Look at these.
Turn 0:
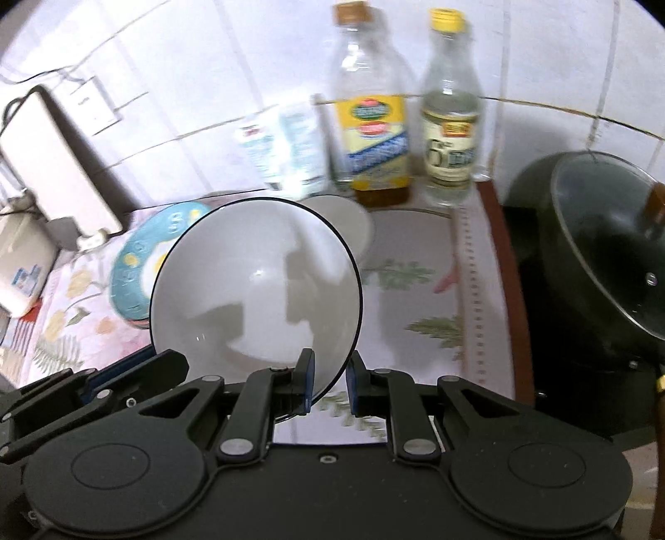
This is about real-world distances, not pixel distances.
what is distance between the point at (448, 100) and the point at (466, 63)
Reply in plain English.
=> The vector from the point at (448, 100) to the point at (466, 63) has a length of 4.7 centimetres.
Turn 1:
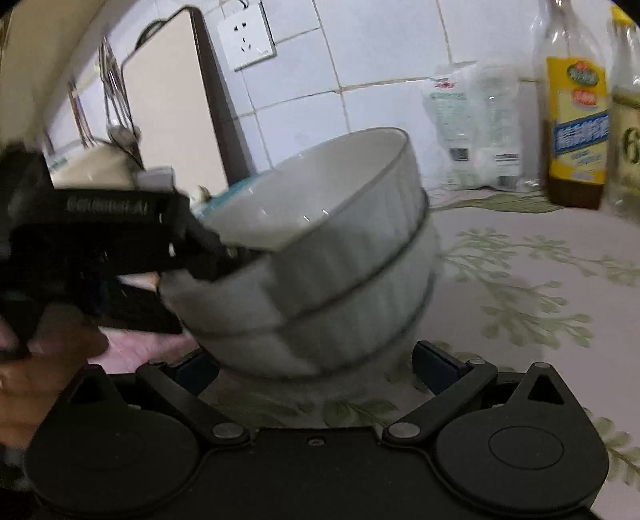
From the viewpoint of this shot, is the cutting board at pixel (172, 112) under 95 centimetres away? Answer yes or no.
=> Yes.
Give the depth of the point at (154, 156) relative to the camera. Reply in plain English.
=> The depth of the point at (154, 156) is 52.4 centimetres.
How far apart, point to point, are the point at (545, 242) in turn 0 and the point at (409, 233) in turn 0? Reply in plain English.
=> A string stretched from the point at (545, 242) in turn 0 to the point at (409, 233) in turn 0 would measure 16.5 centimetres.
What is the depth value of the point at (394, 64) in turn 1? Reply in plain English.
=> From the lens, the point at (394, 64) in turn 1 is about 28.5 centimetres away.
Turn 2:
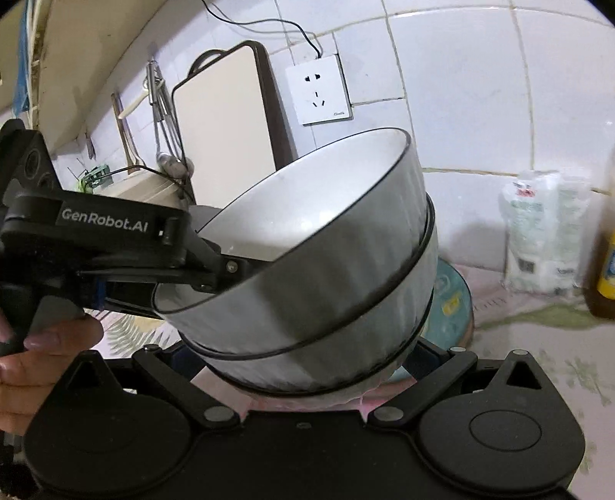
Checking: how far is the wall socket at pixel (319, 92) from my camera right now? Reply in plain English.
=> Measured from the camera, the wall socket at pixel (319, 92) is 33.9 centimetres away.
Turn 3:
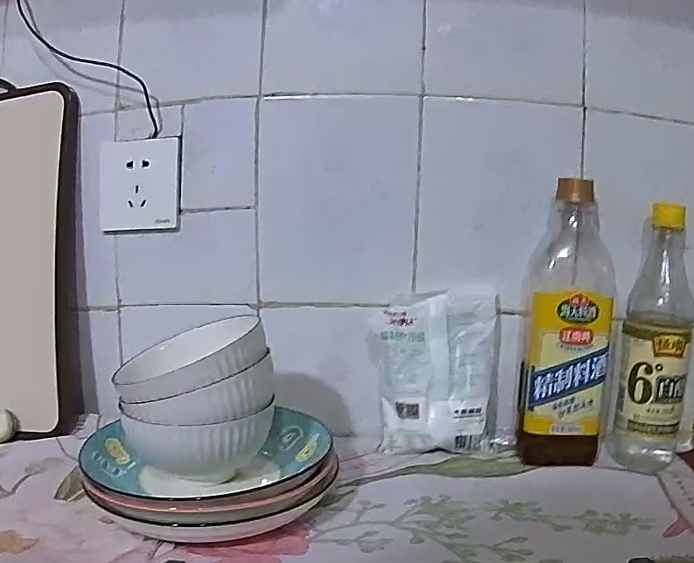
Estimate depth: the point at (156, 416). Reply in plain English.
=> The depth of the point at (156, 416) is 42.4 centimetres.
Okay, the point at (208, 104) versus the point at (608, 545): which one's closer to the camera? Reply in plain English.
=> Of the point at (208, 104) and the point at (608, 545), the one in front from the camera's view is the point at (608, 545).
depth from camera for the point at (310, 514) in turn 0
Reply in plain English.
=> The distance between the lens and the point at (310, 514) in turn 0 is 4.0 centimetres.
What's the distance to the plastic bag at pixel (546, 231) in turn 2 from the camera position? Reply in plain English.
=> Measured from the camera, the plastic bag at pixel (546, 231) in turn 2 is 22.6 centimetres away.
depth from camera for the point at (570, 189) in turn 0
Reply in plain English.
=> From where the picture was taken, the point at (570, 189) in turn 0 is about 23.0 centimetres away.
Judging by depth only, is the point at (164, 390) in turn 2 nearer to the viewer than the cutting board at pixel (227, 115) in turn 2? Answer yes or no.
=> Yes.
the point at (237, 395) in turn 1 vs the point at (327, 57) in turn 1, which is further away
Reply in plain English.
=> Comparing the point at (327, 57) in turn 1 and the point at (237, 395) in turn 1, the more distant object is the point at (327, 57) in turn 1.
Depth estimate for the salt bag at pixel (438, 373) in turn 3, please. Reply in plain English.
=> The distance from the camera to the salt bag at pixel (438, 373) in turn 3 is 58.3 centimetres.
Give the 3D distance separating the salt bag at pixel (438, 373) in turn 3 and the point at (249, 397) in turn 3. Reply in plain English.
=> The direct distance between the salt bag at pixel (438, 373) in turn 3 and the point at (249, 397) in turn 3 works out to 20.6 centimetres.
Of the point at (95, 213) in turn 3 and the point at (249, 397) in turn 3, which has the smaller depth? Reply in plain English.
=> In the depth comparison of the point at (95, 213) in turn 3 and the point at (249, 397) in turn 3, the closer one is the point at (249, 397) in turn 3.
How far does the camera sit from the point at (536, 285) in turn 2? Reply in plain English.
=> Along the camera's viewing axis, the point at (536, 285) in turn 2 is 24.7 centimetres out.
